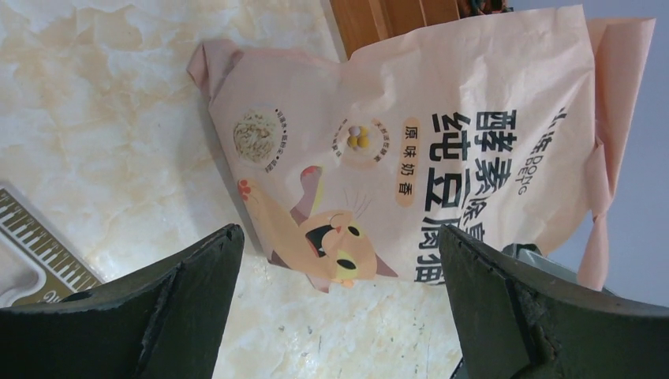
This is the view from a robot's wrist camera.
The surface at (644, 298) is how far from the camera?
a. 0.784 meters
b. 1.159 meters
a
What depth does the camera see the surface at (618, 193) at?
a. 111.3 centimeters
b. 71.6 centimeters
b
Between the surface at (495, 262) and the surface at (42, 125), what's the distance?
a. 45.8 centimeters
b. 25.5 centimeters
b
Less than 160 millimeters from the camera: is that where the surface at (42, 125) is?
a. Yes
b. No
b
